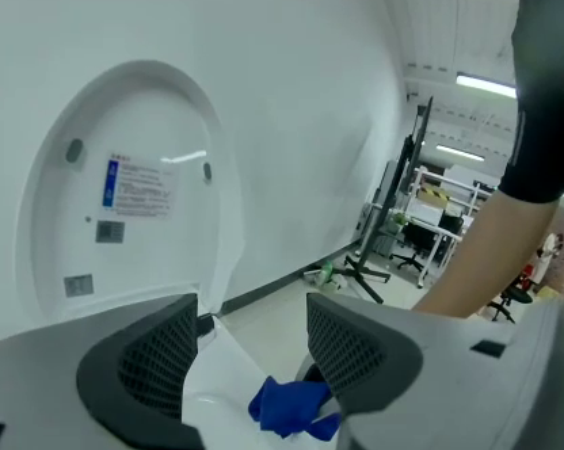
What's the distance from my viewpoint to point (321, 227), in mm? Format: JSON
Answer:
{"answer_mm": 1512}
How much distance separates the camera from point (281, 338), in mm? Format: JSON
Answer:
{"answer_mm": 1066}
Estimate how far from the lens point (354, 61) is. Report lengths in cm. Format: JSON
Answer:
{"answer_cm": 103.6}
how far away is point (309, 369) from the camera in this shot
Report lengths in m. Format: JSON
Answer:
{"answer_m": 0.309}
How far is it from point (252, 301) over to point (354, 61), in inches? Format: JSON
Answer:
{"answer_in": 63.8}
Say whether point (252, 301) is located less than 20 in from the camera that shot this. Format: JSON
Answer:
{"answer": false}
